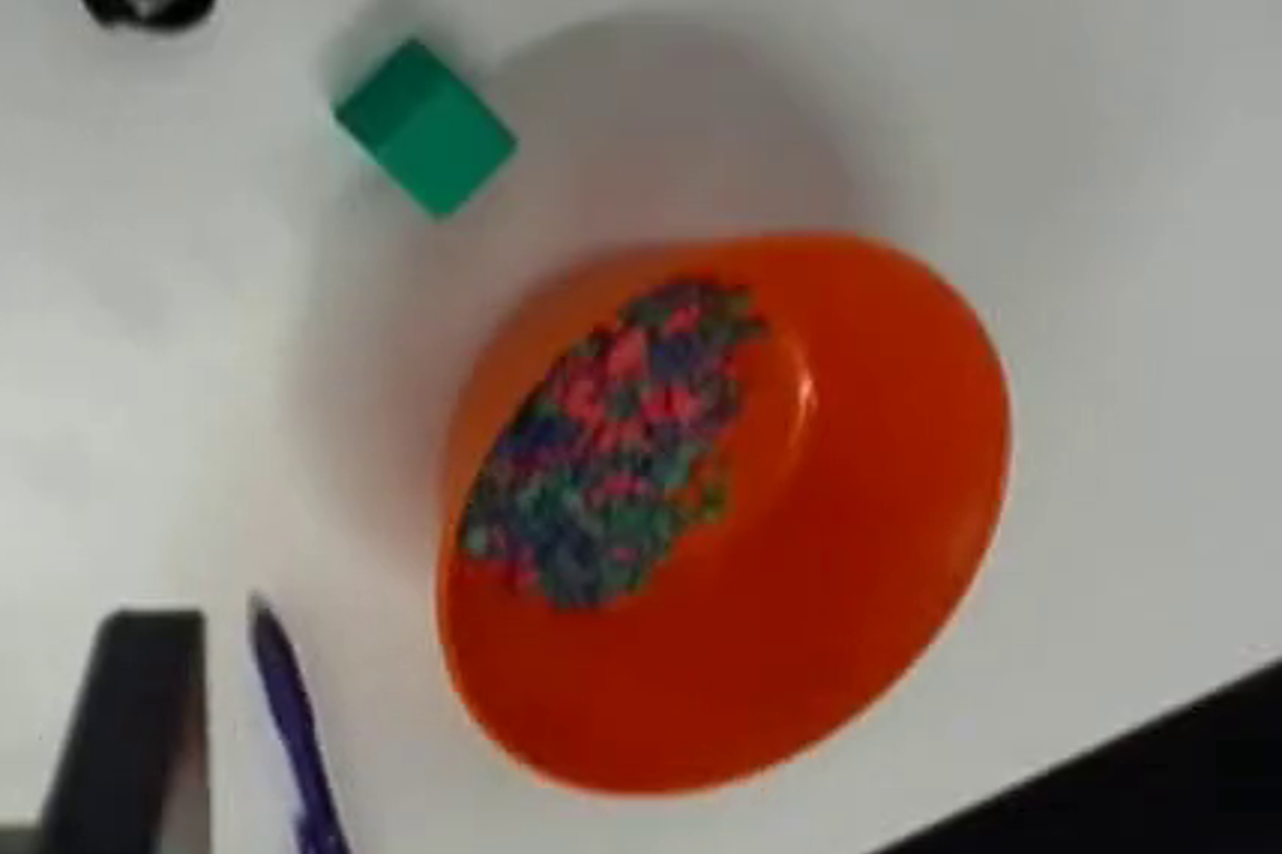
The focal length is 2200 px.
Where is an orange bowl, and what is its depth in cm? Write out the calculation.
Position in the image: (828, 639)
Edges: (441, 513), (1001, 513)
Size in pixels = 1001 - 441 = 560 px
Real size ≈ 16.1 cm
Depth = focal length * real size / size in pixels = 2200 * 16.1 / 560 = 63.2 cm
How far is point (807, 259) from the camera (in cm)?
61.1
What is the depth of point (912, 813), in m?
0.778
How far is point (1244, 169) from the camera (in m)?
0.692
